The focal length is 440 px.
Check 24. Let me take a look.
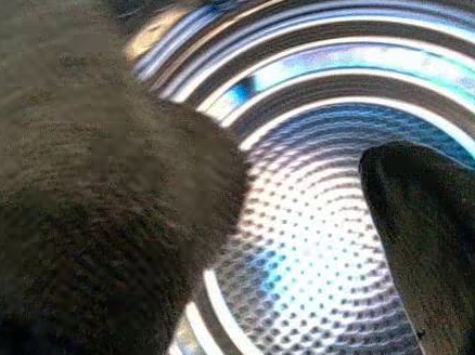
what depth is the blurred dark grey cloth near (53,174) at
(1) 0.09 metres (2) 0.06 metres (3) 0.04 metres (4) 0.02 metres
(2)
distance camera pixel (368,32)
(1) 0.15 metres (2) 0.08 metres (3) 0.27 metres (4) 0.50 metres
(4)
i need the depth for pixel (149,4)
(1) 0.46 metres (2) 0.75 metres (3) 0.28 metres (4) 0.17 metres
(1)
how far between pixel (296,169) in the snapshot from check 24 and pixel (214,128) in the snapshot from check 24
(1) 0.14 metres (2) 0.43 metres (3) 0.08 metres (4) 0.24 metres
(2)
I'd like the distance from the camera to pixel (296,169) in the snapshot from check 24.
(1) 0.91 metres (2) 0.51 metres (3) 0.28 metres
(2)
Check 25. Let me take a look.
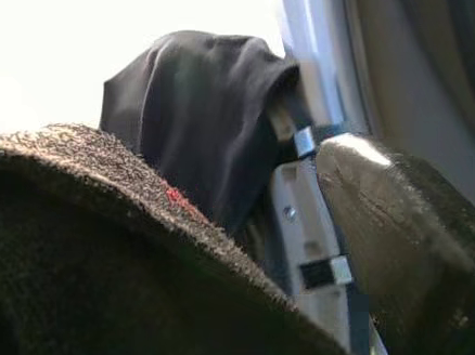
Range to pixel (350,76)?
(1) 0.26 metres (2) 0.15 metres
(1)
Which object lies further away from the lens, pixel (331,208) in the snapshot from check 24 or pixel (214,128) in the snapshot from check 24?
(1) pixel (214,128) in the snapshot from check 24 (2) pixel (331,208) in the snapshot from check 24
(2)
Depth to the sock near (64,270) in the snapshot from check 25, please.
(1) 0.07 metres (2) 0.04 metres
(1)
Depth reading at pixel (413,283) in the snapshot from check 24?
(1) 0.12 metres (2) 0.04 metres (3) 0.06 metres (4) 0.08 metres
(4)
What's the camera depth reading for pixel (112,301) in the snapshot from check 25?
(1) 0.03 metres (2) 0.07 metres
(2)
